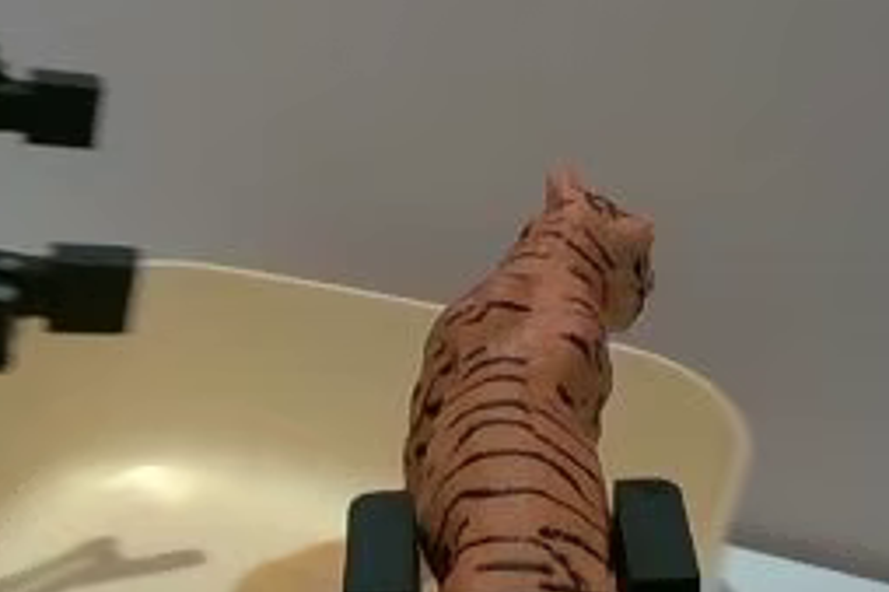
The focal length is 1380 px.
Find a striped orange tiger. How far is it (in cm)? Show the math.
Location: (523, 418)
Endpoints: (408, 493), (611, 505)
Size in the image = √((611 - 408)² + (505 - 493)²) = 203 px
Physical size ≈ 2.5 cm
Depth = focal length × physical size / size in the image = 1380 × 2.5 / 203 = 17.0 cm
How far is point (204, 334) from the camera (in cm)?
47.9
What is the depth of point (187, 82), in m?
0.487
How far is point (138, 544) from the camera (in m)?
0.460
